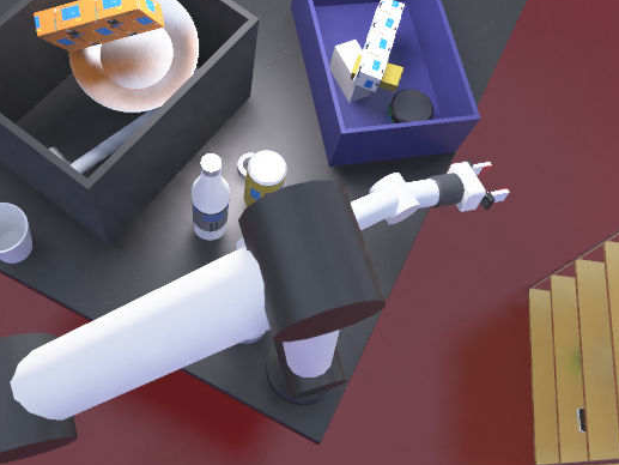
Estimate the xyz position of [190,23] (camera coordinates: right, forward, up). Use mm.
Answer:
(-197, 1061, 346)

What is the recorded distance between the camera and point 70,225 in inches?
43.08

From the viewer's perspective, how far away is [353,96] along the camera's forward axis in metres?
1.26

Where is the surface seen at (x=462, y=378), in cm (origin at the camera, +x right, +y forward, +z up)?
(49.5, 206.9, -47.1)

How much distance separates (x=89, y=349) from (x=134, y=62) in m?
0.67

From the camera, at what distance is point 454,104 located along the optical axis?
1236 mm

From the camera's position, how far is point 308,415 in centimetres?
103.5

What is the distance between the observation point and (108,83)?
1062 millimetres

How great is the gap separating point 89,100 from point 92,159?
0.14 m

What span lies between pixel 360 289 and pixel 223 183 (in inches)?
22.13

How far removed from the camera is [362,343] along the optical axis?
3.592 feet

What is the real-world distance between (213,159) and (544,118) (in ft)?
6.34

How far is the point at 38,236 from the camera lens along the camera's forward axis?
1.08 metres

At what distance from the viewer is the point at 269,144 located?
47.85 inches

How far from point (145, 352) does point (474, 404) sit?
1.73 metres

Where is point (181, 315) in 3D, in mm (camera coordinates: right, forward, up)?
(-102, 501, -66)

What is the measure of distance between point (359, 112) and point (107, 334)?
85.5 cm

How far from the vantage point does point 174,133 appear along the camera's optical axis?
3.394ft
